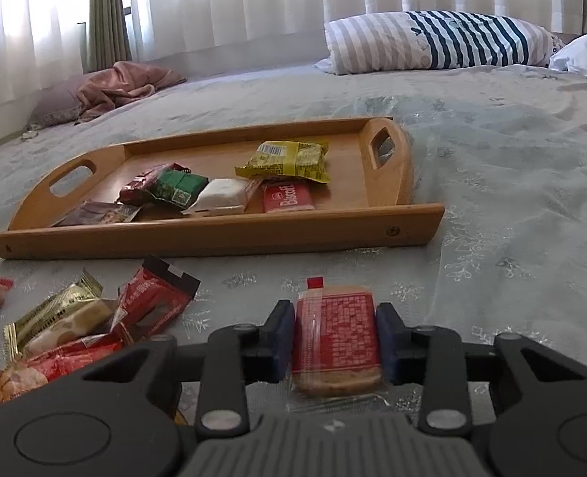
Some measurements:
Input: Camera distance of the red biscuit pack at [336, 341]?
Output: 12.6 centimeters
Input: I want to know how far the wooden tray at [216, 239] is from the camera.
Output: 24.0 centimeters
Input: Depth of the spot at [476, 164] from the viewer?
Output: 29.9 centimeters
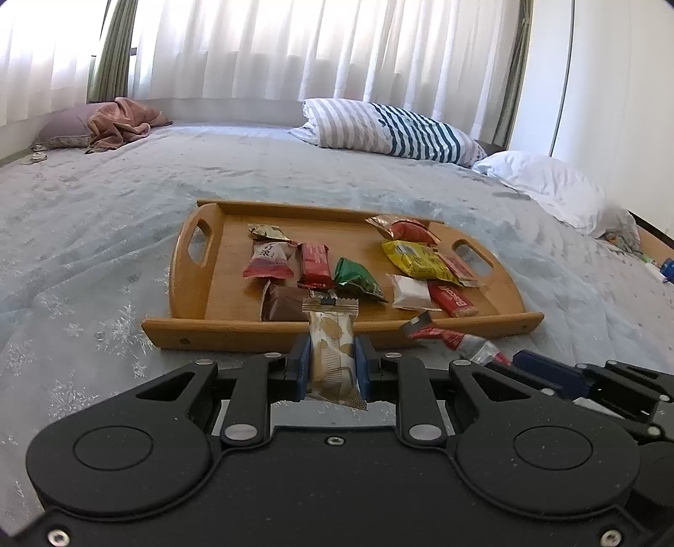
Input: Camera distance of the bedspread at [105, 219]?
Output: 34.3 centimeters
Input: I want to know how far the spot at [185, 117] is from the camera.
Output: 143.0 centimeters
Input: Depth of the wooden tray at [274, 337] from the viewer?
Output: 21.5 centimeters
